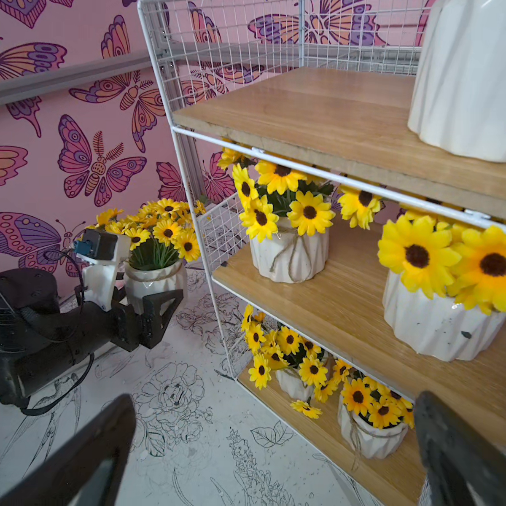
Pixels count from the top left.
- Say whether the sunflower pot at (448, 332) is left of the gripper. Reply YES or NO.
= NO
- How far back from the lens is the sunflower pot at (448, 332) in cm? Leave out the unit.
= 21.2
